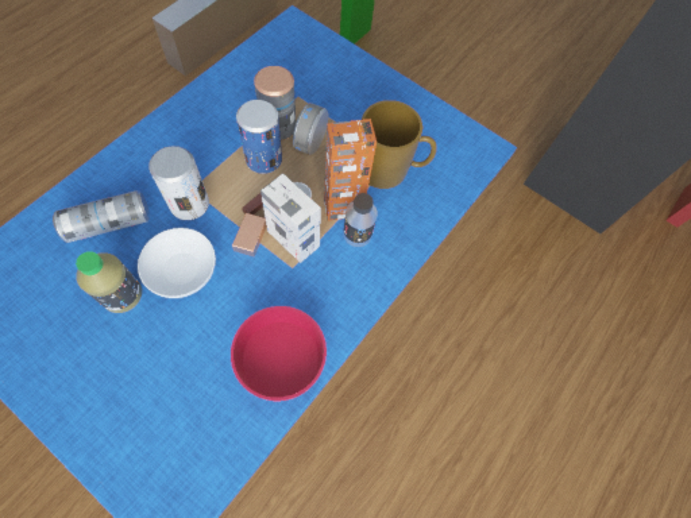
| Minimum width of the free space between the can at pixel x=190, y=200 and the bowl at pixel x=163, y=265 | 2.9 cm |
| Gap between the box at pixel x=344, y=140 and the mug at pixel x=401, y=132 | 2.9 cm |
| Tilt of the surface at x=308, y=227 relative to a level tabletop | 89° |
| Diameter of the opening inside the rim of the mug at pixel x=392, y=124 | 9.0 cm |
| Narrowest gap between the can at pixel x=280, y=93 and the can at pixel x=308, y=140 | 2.1 cm |
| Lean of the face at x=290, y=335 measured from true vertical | 90° |
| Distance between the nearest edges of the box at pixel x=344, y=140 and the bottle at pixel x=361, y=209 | 0.8 cm |
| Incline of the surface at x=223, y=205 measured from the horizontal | 1° |
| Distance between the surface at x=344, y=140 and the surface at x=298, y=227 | 13.6 cm |
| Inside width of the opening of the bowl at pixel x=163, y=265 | 11.4 cm |
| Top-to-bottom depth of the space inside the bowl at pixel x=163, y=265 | 2.9 cm |
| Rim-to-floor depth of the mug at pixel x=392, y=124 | 11.8 cm |
